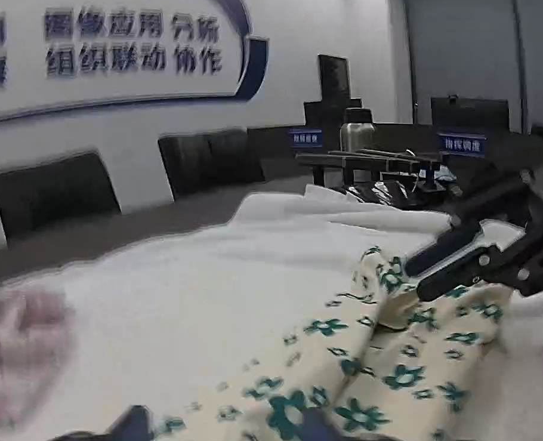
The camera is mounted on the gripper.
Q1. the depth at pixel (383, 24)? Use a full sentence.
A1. Relative to the camera, pixel (383, 24) sits at a depth of 12.4 ft.

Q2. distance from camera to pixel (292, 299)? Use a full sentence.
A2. Looking through the camera, pixel (292, 299) is about 1.1 ft away.

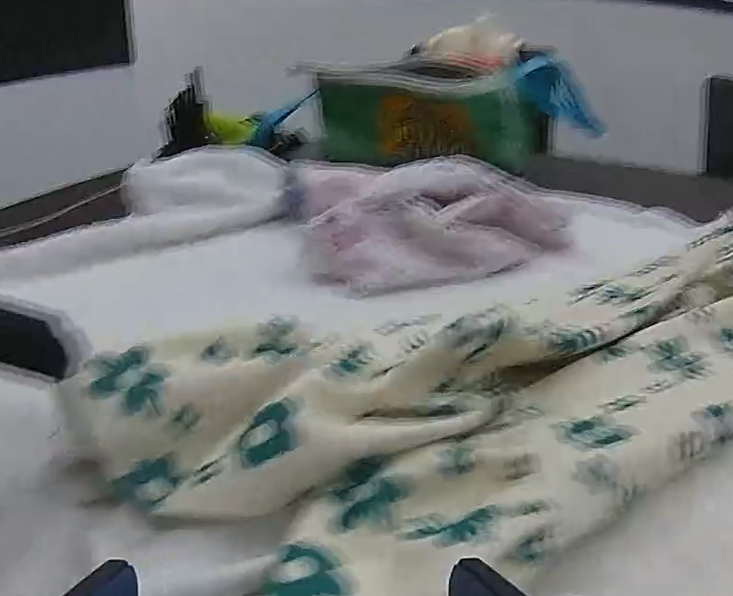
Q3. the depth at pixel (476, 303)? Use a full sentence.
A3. Relative to the camera, pixel (476, 303) sits at a depth of 1.5 ft.

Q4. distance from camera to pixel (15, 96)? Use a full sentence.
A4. Looking through the camera, pixel (15, 96) is about 6.9 ft away.

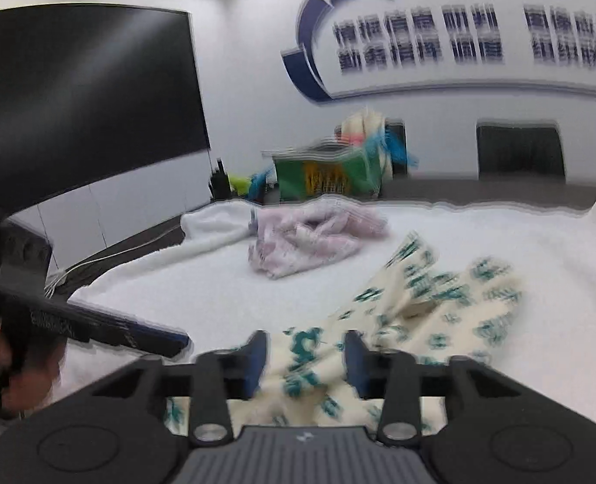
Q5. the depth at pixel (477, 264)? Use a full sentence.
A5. Relative to the camera, pixel (477, 264) sits at a depth of 1.0 ft.

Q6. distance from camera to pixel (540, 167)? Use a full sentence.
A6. Looking through the camera, pixel (540, 167) is about 4.0 ft away.

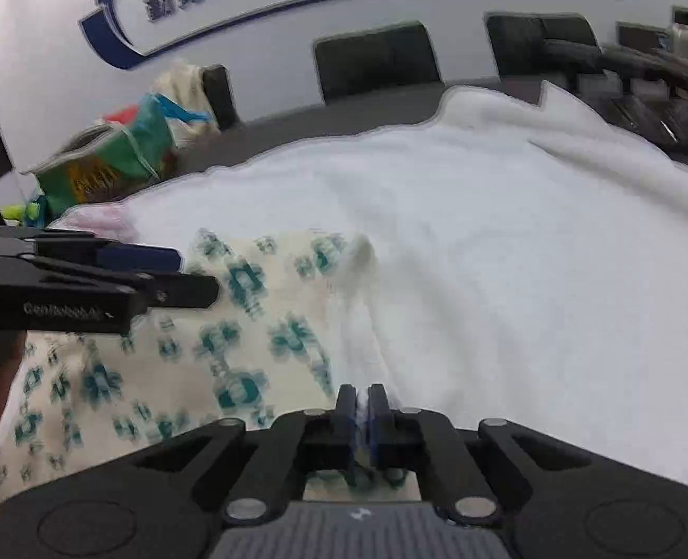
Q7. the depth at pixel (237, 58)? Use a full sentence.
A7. Relative to the camera, pixel (237, 58) sits at a depth of 6.9 ft.

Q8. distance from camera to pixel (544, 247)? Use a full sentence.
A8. Looking through the camera, pixel (544, 247) is about 0.8 ft away.

